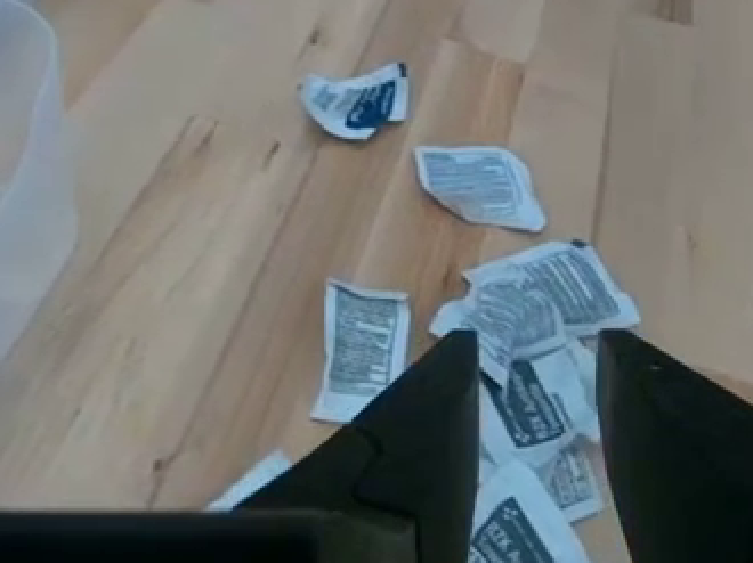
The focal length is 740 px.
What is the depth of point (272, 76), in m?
0.33
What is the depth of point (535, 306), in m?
0.27
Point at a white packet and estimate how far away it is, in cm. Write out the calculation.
Position in the image: (473, 176)
Edges: (419, 174), (531, 193)
Apparent size = sqrt((531 - 419)^2 + (193 - 174)^2) = 114 px
True size ≈ 4.8 cm
Depth = focal length * true size / apparent size = 740 * 4.8 / 114 = 31.2 cm
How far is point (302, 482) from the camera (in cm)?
6.3
